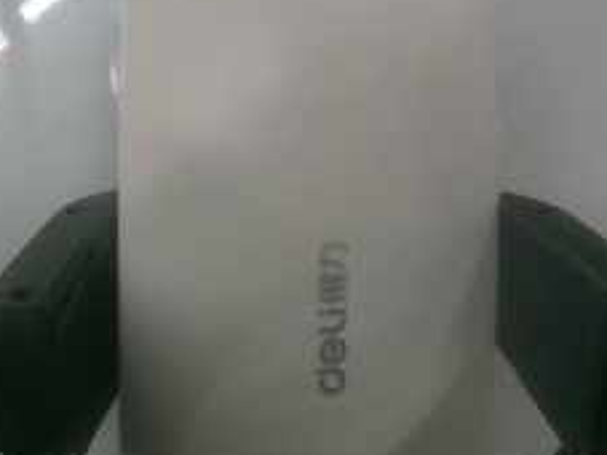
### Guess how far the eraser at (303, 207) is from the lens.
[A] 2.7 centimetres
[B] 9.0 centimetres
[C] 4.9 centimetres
B

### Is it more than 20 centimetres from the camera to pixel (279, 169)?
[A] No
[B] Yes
A

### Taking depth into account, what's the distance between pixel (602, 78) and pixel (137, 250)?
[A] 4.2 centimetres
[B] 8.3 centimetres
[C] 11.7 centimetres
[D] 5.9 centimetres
C

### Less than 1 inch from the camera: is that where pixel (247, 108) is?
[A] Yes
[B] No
B

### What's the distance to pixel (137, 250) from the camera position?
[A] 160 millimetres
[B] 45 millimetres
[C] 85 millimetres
C

